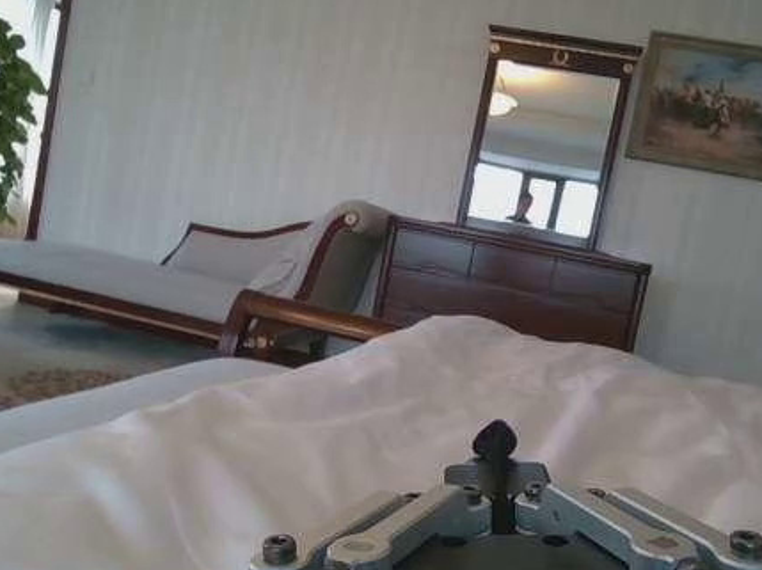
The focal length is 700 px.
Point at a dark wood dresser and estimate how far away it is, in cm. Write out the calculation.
Position in the image: (542, 288)
Opposite edges: (382, 268), (640, 305)
Span in pixels = sqrt((640 - 382)^2 + (305 - 268)^2) = 261 px
True span ≈ 114.3 cm
Distance from the camera = focal length * true span / span in pixels = 700 * 114.3 / 261 = 306.6 cm
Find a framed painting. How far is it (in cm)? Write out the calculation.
Position in the image: (723, 105)
Opposite edges: (714, 169), (735, 43)
Span in pixels = sqrt((735 - 714)^2 + (169 - 43)^2) = 128 px
True span ≈ 60.0 cm
Distance from the camera = focal length * true span / span in pixels = 700 * 60.0 / 128 = 328.1 cm
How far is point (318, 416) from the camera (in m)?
0.530
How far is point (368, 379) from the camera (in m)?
0.679
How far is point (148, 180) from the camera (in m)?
3.806
